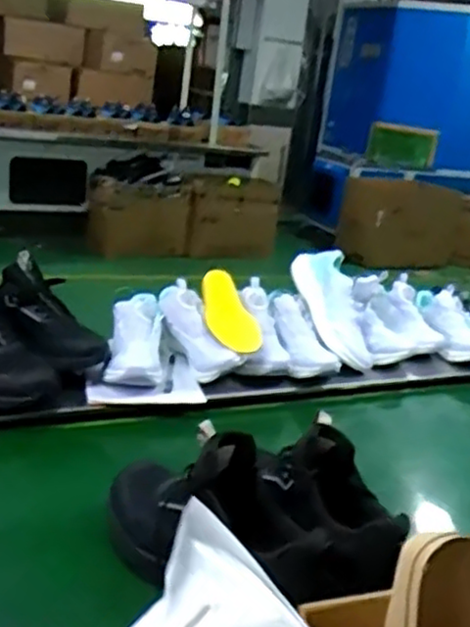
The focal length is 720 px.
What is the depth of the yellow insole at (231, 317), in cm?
129.7
